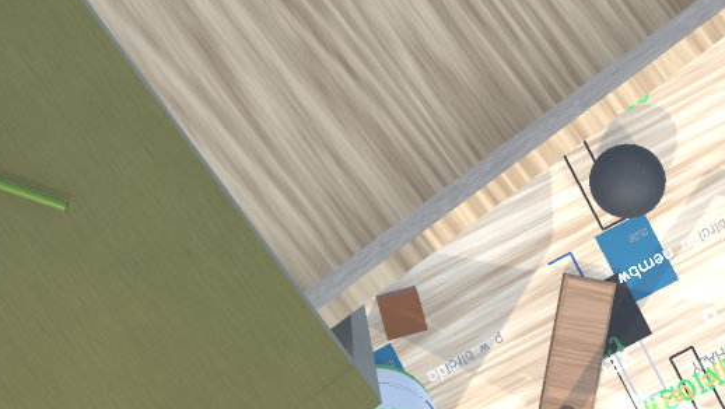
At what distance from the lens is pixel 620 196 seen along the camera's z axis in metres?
0.699

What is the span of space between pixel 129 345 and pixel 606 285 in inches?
15.72

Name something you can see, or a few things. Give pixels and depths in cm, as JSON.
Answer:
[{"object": "ball", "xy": [627, 181], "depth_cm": 69.6}, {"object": "block", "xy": [402, 313], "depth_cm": 71.4}]

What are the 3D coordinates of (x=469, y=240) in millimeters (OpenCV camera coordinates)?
(63, 21, 738)

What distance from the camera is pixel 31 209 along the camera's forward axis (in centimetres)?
39.0

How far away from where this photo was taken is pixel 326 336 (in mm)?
393

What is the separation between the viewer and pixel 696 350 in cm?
74.2

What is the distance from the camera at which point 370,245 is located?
21.22 inches

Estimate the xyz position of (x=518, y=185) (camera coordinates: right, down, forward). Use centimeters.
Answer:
(5.5, -0.7, 43.7)

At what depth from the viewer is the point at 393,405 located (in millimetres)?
616

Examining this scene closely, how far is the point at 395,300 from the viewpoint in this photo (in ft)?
2.342

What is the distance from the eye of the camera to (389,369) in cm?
72.7
